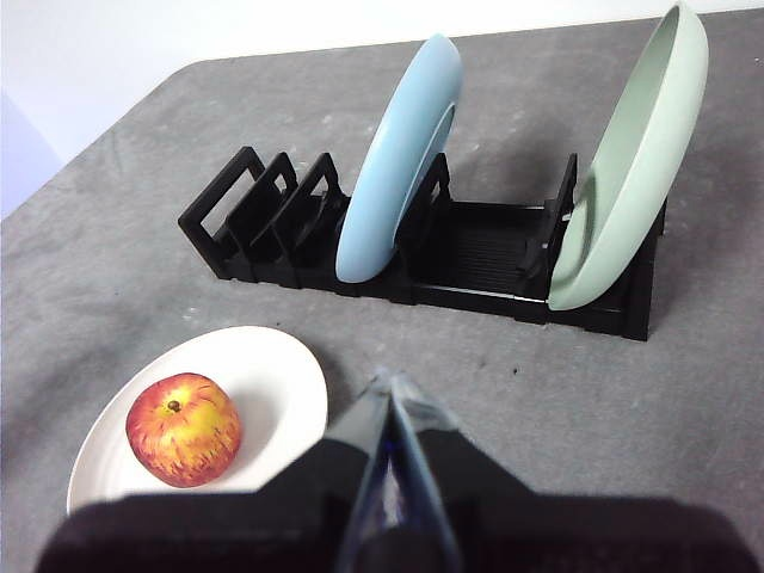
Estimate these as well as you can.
Tell me the width of the red apple in the real world.
Measured across, the red apple comes to 0.079 meters.
Work out how far the yellow plate @ (273, 383) is from the black plate rack @ (478, 257).
The distance of the yellow plate @ (273, 383) from the black plate rack is about 0.201 meters.
depth from camera for the blue plate @ (400, 154)
The scene depth at the blue plate @ (400, 154) is 0.330 meters.
